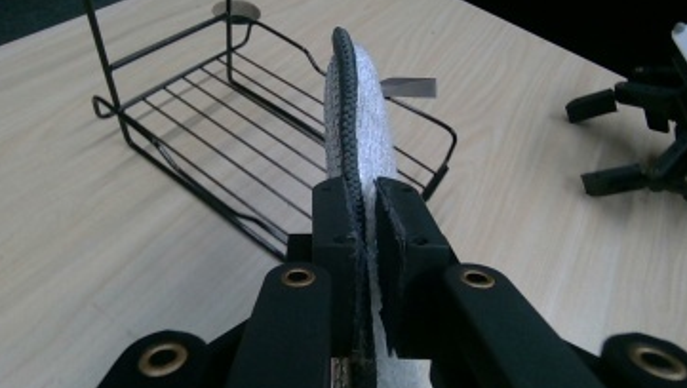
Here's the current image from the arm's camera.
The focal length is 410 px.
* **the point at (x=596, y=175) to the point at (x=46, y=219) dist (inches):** 15.7
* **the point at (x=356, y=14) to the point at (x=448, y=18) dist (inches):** 4.7
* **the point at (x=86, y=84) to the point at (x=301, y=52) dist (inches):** 7.5
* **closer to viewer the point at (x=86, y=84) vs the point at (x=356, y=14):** point at (x=86, y=84)
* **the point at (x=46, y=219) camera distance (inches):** 9.6
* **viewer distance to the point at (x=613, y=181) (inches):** 13.2
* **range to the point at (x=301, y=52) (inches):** 15.8
